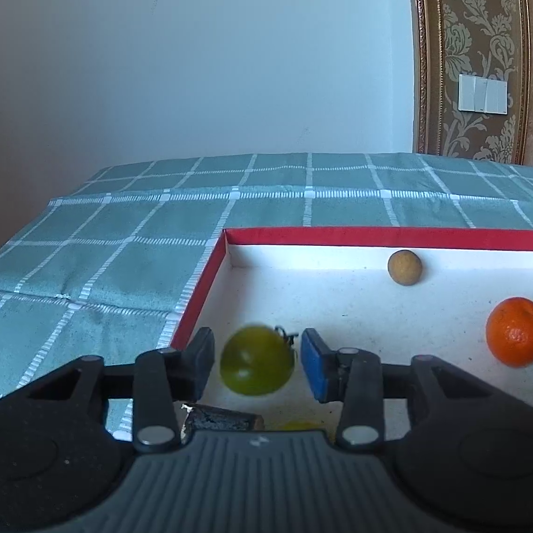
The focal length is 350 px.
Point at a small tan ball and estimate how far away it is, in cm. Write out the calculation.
Position in the image: (405, 267)
Edge pixels: (405, 249), (405, 285)
Size in the image = 285 - 249 = 36 px
Actual size ≈ 2.5 cm
Depth = focal length * actual size / size in the image = 350 * 2.5 / 36 = 24.3 cm
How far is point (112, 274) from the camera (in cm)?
28.8
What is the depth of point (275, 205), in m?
0.39
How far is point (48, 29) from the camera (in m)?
0.55
